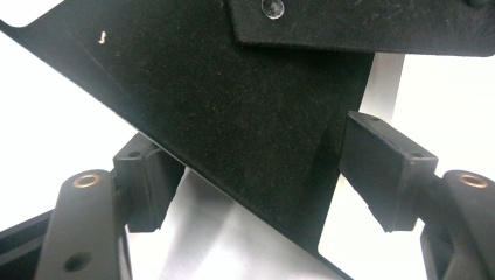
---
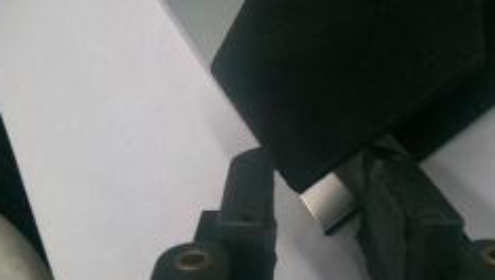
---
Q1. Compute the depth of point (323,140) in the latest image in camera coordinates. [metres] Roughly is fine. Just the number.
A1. 0.09

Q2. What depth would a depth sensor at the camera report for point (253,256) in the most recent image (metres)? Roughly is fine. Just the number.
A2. 0.07

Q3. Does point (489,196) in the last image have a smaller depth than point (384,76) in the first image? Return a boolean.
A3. True

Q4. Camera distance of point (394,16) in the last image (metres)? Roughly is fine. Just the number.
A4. 0.08

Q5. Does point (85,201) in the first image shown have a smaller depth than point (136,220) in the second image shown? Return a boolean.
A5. True

